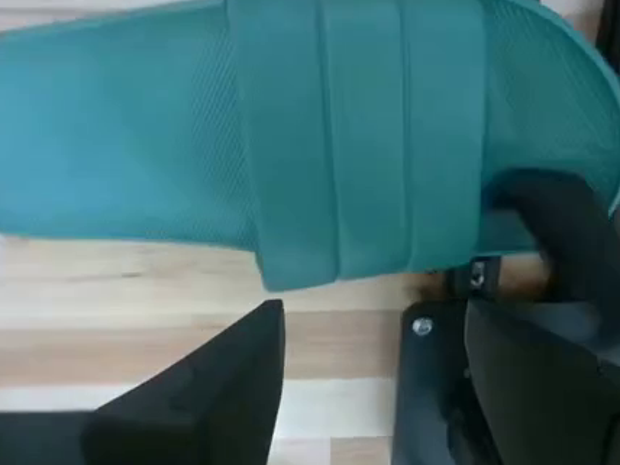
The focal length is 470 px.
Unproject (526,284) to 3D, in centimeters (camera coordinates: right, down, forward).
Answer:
(11.2, 2.7, 23.7)

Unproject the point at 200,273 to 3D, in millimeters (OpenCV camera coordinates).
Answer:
(-53, 20, 234)

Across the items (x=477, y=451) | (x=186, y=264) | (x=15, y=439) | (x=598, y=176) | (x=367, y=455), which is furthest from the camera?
(x=367, y=455)

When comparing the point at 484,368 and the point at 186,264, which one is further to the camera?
the point at 186,264

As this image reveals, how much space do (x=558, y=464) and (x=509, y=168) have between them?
11.8 centimetres

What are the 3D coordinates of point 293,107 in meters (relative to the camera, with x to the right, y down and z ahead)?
(-0.005, -0.037, 0.139)

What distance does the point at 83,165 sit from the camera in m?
0.182

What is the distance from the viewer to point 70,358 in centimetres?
25.3

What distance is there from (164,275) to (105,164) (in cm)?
7.1

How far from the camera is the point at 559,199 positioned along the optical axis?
0.156 meters

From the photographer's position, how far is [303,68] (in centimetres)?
13.5

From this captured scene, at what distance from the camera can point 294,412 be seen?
0.892ft

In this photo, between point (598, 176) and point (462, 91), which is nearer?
point (462, 91)

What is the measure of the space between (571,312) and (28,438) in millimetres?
236

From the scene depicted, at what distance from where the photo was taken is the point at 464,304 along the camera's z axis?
21.6 cm

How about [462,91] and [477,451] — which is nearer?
[462,91]

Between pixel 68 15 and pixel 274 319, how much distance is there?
0.546 feet

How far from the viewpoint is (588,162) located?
0.536 ft

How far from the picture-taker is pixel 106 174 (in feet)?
0.599

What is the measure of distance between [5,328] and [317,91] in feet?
0.692

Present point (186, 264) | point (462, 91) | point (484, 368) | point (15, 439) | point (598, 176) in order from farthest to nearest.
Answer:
point (186, 264) > point (598, 176) > point (462, 91) > point (484, 368) > point (15, 439)

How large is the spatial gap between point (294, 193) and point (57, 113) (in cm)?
9.8

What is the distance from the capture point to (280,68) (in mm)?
136
